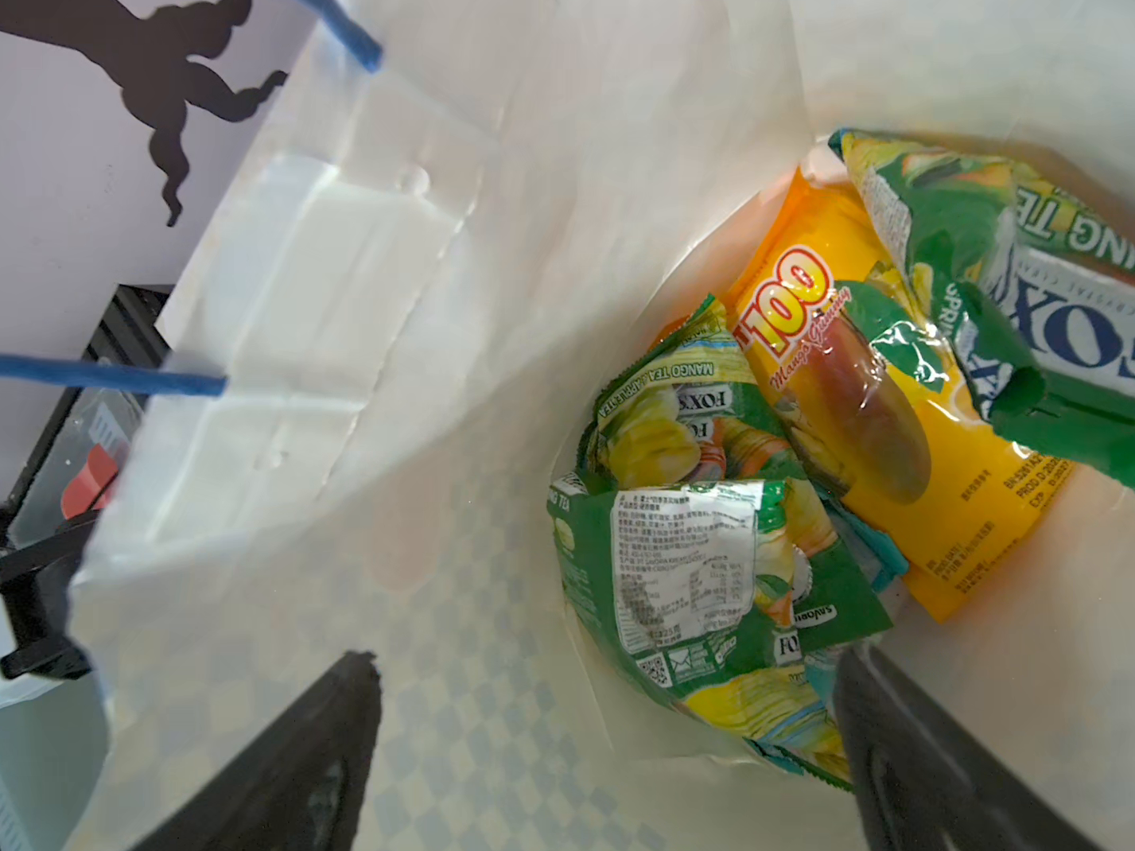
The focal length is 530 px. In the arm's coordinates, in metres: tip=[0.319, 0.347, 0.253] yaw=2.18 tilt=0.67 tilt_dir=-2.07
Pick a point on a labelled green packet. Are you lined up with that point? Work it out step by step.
Labelled green packet: at (689, 569)
Where the gripper would land, going straight down: (715, 555)
Gap right in the picture ≈ -0.010 m
Gap up in the picture ≈ -0.005 m
Picture right, in the arm's axes = (cos(yaw), sin(yaw)) = (cos(2.18), sin(2.18)) = (-0.572, 0.820)
Picture up, in the arm's axes = (-sin(yaw), cos(yaw)) = (-0.820, -0.572)
Move = gap right · picture right + gap up · picture up = -0.010 · (-0.572, 0.820) + (-0.005) · (-0.820, -0.572) = (0.010, -0.005) m
New position = tip + move = (0.319, 0.347) + (0.010, -0.005) = (0.329, 0.342) m
Distance to move = √(0.010² + (-0.005)²) = 0.011 m
Lined up (within 0.02 m)? 0.011 < 0.02, so yes
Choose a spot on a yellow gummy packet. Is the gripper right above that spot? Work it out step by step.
Yellow gummy packet: at (857, 413)
Where the gripper would land, going straight down: (715, 555)
Gap right in the picture ≈ 0.059 m
Gap up in the picture ≈ 0.054 m
Picture right, in the arm's axes = (cos(yaw), sin(yaw)) = (cos(2.18), sin(2.18)) = (-0.572, 0.820)
Picture up, in the arm's axes = (-sin(yaw), cos(yaw)) = (-0.820, -0.572)
Move = gap right · picture right + gap up · picture up = 0.059 · (-0.572, 0.820) + 0.054 · (-0.820, -0.572) = (-0.078, 0.017) m
New position = tip + move = (0.319, 0.347) + (-0.078, 0.017) = (0.241, 0.364) m
Distance to move = √((-0.078)² + 0.017²) = 0.080 m
Lined up (within 0.02 m)? 0.080 ≥ 0.02, so no
